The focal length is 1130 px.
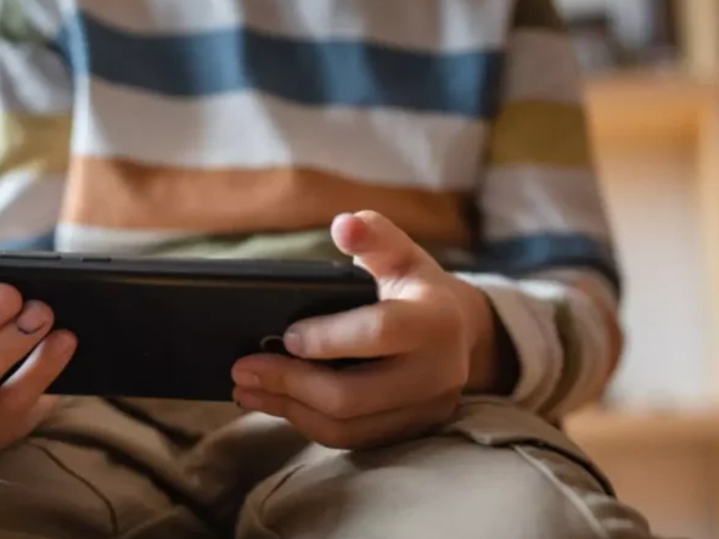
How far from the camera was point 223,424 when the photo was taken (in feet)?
2.11

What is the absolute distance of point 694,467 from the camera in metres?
1.51

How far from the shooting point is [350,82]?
771 mm

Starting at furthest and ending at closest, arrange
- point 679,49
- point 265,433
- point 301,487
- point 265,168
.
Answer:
point 679,49 > point 265,168 > point 265,433 > point 301,487

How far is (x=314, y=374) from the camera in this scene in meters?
0.50

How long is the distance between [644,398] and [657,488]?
13 centimetres

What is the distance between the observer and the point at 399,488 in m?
0.47

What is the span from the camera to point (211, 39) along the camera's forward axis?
79 cm

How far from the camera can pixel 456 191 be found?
77 cm

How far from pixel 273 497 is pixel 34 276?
149mm

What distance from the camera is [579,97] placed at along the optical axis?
81 cm

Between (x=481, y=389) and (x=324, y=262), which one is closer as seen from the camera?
(x=324, y=262)

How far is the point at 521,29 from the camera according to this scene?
80 centimetres

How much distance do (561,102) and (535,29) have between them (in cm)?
6

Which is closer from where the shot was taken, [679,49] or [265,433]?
[265,433]

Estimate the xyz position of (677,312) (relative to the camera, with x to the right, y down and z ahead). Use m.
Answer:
(0.43, 0.06, 1.52)

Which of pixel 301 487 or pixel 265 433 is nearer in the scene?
pixel 301 487

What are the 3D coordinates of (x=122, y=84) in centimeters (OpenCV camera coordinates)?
(-16, -12, 77)

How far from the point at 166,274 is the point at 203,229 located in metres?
0.24

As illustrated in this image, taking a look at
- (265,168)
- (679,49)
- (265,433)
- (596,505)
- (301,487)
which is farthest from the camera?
(679,49)

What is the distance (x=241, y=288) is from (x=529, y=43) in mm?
393

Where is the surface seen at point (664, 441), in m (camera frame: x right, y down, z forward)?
(0.38, 0.21, 1.38)

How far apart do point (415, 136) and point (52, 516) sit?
0.35 meters
